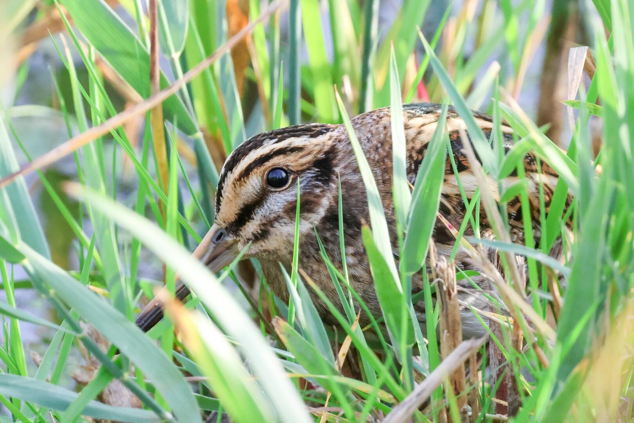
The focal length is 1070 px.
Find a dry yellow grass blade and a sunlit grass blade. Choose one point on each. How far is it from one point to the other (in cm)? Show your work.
Dry yellow grass blade: pixel (449, 321), depth ≈ 30.5 cm
Sunlit grass blade: pixel (372, 197), depth ≈ 30.2 cm
Difference across the image ≈ 4.2 cm
Depth difference = 30.5 - 30.2 = 0.3 cm
Straight-line distance = sqrt(difference across the image^2 + depth difference^2) = sqrt(4.2^2 + 0.3^2) = 4.2 cm
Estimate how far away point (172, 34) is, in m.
0.385
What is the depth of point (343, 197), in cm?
38.6
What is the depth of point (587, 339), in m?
0.272
